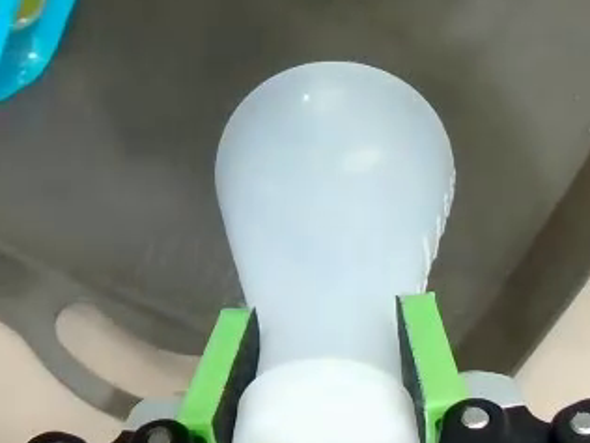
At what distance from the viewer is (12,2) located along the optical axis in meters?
0.19

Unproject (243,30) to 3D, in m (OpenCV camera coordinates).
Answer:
(-0.019, -0.070, 0.243)

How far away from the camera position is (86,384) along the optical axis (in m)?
0.28

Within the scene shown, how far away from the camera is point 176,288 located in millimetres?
294

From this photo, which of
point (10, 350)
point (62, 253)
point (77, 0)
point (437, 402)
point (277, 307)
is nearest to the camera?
point (437, 402)

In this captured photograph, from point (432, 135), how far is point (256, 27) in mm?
78

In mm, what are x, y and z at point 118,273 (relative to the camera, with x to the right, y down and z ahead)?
(-77, 24, 292)

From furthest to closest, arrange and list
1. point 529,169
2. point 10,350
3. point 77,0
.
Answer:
point 10,350 → point 529,169 → point 77,0

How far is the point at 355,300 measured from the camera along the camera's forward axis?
0.15 metres

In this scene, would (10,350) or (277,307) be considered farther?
(10,350)

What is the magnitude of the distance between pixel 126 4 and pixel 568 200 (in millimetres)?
193

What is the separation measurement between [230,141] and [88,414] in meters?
0.20

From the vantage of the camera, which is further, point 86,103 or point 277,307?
point 86,103

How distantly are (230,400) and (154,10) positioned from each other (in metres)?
0.17

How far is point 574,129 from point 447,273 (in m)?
0.08

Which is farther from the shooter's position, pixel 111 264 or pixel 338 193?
pixel 111 264

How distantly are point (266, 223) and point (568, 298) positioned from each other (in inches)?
5.85

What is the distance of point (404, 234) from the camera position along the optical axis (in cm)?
17.3

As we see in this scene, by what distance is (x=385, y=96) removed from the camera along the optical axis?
8.19 inches

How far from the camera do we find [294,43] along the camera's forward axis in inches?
9.63

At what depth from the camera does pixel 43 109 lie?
0.26m

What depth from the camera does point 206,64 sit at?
24.9 centimetres

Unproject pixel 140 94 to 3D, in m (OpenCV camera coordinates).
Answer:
(-0.060, -0.049, 0.255)
